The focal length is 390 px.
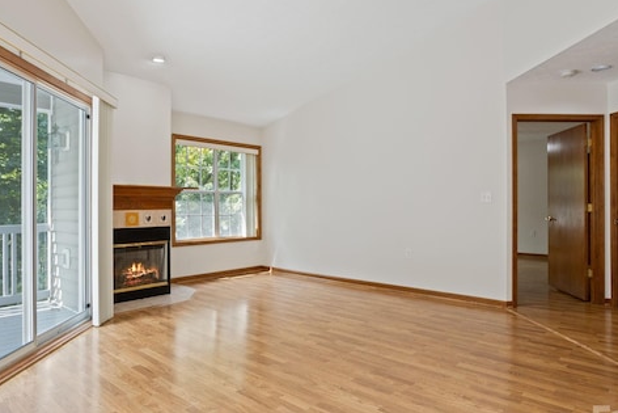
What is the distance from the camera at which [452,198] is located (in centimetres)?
469

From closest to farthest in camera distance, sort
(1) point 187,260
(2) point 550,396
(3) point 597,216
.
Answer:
(2) point 550,396
(3) point 597,216
(1) point 187,260

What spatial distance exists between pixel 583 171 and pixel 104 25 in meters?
5.32

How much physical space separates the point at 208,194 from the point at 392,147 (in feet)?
9.83

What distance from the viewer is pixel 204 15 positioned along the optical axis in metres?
3.72

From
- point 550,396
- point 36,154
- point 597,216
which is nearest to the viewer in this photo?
point 550,396

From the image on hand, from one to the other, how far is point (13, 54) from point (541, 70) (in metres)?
4.40

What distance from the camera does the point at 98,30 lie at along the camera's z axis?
3.78 metres

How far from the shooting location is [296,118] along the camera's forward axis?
21.2 feet

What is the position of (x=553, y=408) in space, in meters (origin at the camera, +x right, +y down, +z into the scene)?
(1.34, 1.10, 2.17)

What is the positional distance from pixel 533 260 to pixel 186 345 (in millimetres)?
7358

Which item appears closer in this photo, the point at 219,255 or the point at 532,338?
the point at 532,338

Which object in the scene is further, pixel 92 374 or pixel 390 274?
pixel 390 274

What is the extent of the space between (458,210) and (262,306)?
2553 millimetres

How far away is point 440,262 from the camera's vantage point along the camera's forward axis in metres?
4.80

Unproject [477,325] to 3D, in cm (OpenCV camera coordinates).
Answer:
(158, 112, 371)

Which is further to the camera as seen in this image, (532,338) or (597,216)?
(597,216)

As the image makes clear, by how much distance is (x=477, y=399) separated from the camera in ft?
7.50

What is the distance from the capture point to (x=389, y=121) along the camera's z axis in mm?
5235

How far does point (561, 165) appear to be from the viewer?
505cm

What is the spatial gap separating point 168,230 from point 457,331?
3.61 metres

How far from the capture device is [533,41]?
12.2ft

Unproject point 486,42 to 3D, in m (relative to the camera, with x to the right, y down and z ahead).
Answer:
(1.97, -1.82, 4.36)
